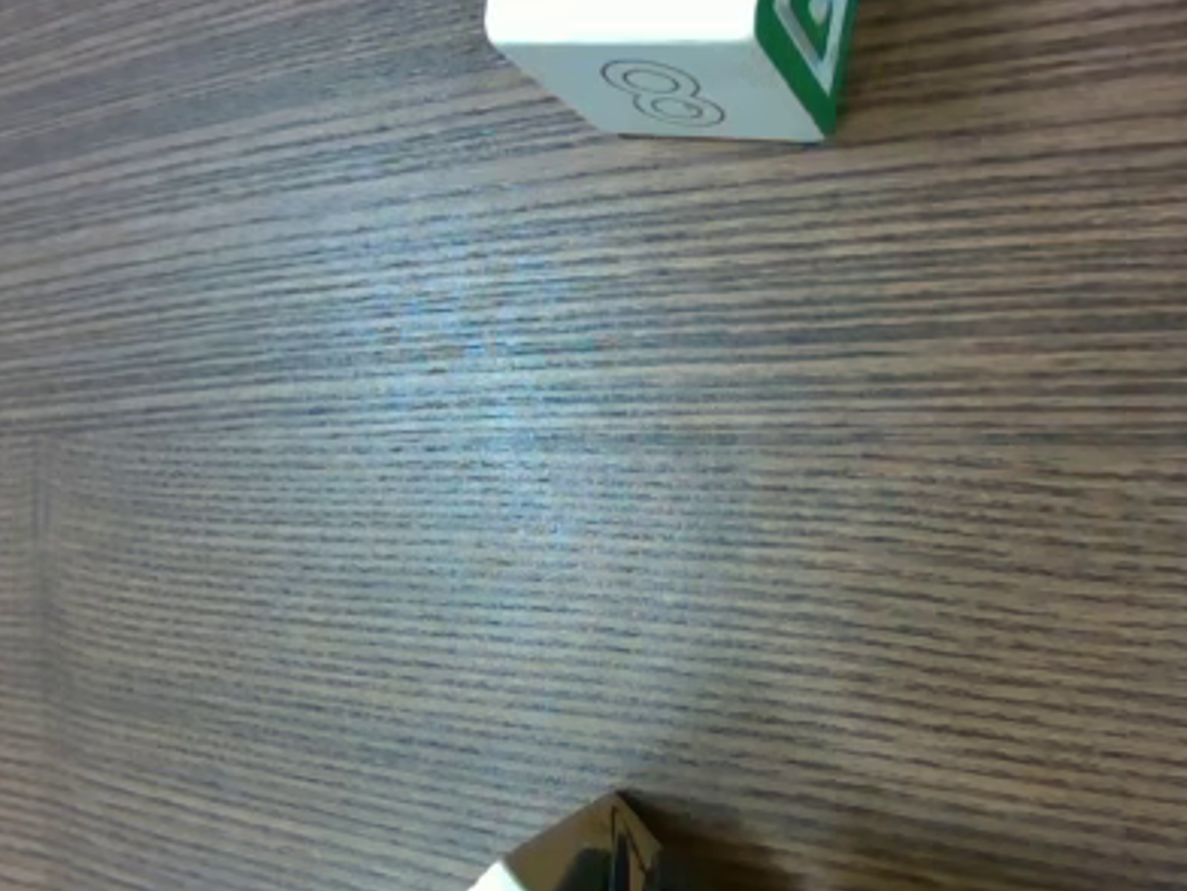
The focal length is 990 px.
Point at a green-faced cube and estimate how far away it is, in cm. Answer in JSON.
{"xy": [707, 65], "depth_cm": 9.8}
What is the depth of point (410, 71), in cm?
14.2
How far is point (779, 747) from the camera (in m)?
0.122
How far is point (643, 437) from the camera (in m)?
0.128
